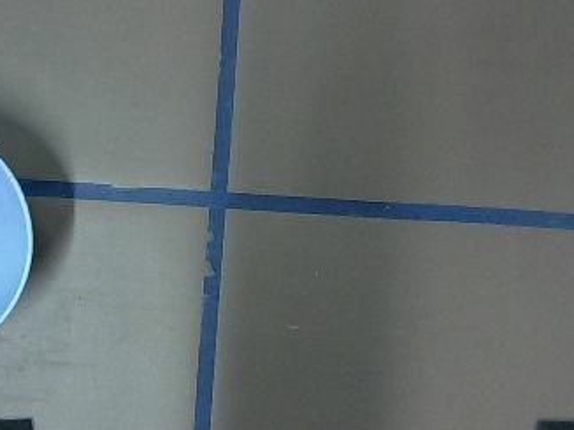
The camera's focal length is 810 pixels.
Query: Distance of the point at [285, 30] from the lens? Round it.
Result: The point at [285, 30] sits about 49 centimetres away.
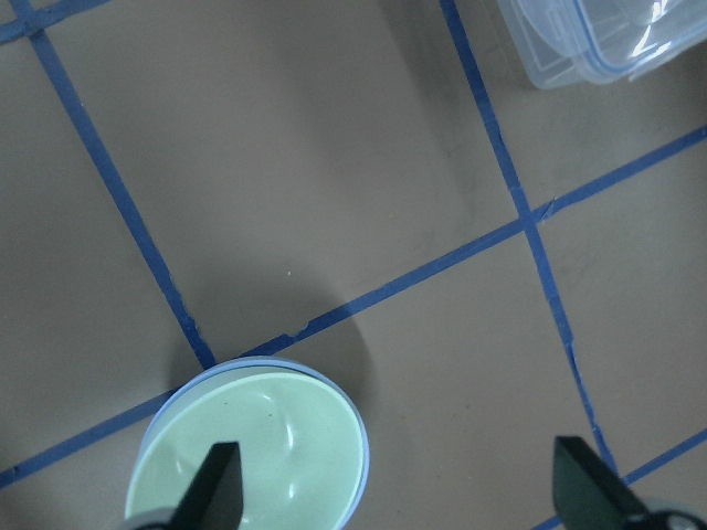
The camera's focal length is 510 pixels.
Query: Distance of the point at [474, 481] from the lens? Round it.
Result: The point at [474, 481] sits about 40 centimetres away.
